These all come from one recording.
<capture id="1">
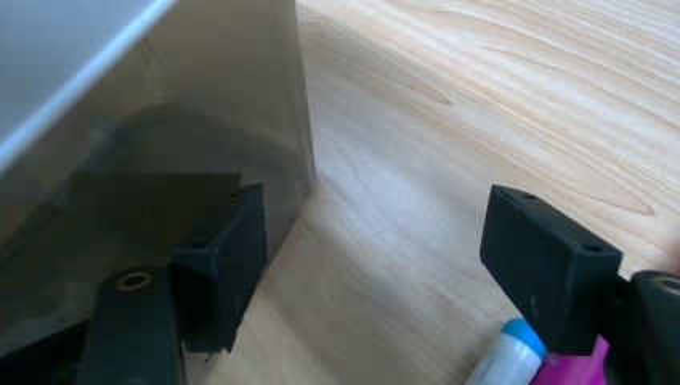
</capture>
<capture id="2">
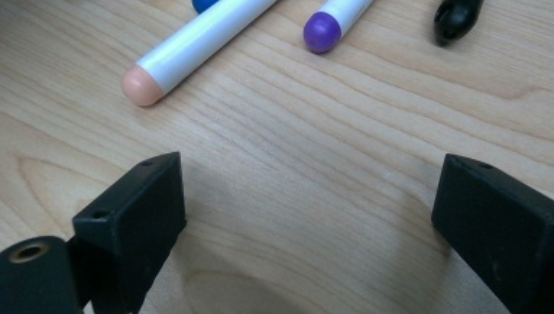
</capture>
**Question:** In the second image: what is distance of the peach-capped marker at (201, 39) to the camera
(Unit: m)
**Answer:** About 0.122 meters.

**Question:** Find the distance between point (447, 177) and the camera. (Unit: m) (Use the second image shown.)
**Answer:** About 0.083 meters.

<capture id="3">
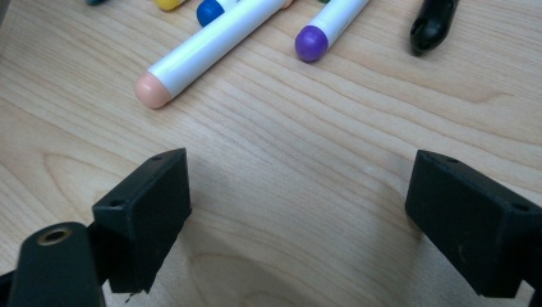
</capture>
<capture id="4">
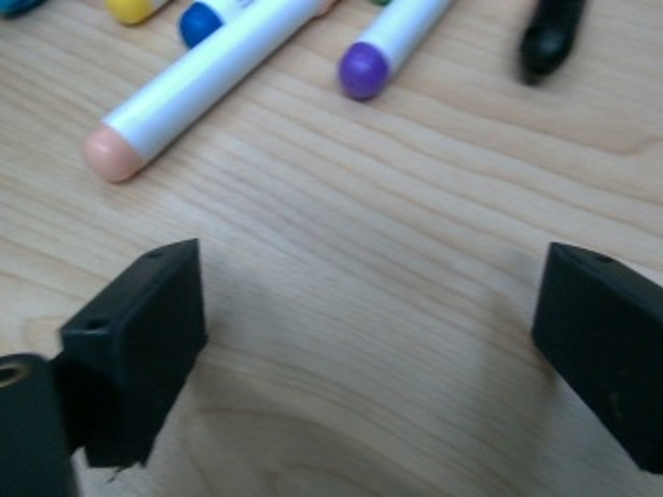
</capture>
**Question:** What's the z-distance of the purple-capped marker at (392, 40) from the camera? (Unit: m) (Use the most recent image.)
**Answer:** About 0.132 meters.

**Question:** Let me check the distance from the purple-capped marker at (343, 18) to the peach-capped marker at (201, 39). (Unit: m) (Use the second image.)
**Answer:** About 0.058 meters.

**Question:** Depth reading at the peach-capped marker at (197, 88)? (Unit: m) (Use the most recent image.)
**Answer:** About 0.124 meters.

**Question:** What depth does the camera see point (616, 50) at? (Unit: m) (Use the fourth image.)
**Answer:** About 0.151 meters.

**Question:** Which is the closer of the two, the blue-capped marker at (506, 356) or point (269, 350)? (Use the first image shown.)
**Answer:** The blue-capped marker at (506, 356).

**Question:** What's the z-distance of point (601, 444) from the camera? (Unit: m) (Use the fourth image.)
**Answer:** About 0.094 meters.

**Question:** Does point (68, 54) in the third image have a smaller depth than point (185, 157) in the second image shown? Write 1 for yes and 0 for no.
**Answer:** 0

